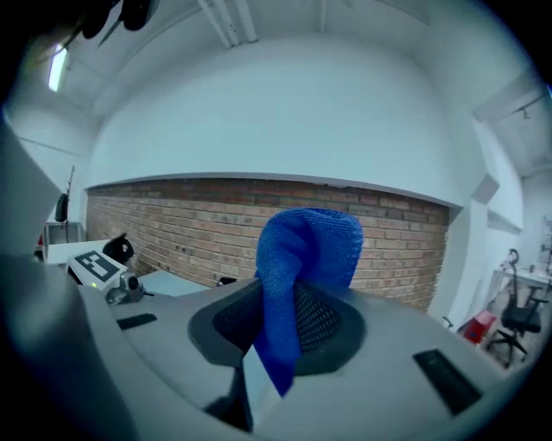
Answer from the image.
Query: How far are pixel (329, 186) and pixel (386, 259) from each other, in mm?
Result: About 553 millimetres
Query: Using depth, how far is pixel (225, 251) from pixel (372, 231), in mm?
Result: About 841 millimetres
Query: At which pixel can you see the cloth, and how far away, in mm?
Result: (308, 245), 96 millimetres
